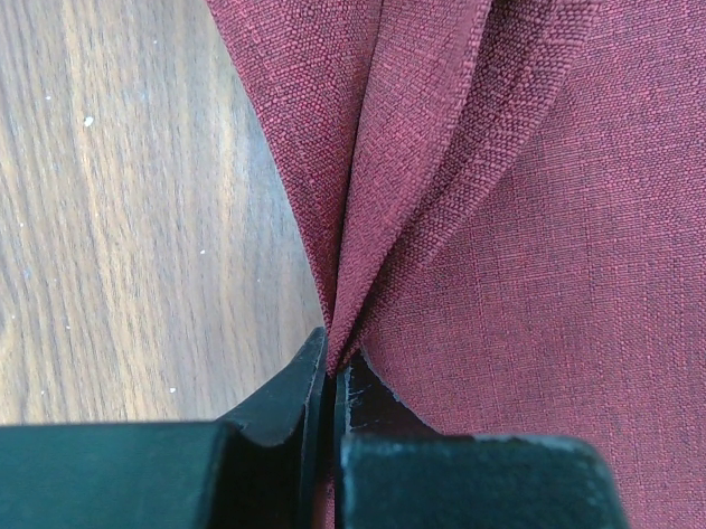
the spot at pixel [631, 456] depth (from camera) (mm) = 142
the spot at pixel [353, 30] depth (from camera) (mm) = 118
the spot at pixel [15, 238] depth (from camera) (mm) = 183
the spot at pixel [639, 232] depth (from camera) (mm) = 134
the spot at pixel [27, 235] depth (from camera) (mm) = 182
